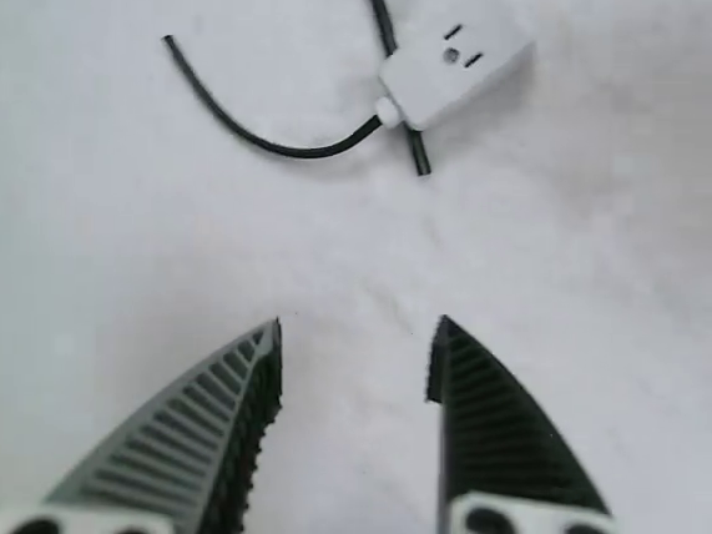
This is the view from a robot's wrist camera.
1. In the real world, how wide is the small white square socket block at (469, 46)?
2.9 cm
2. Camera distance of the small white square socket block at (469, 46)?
18.7 cm
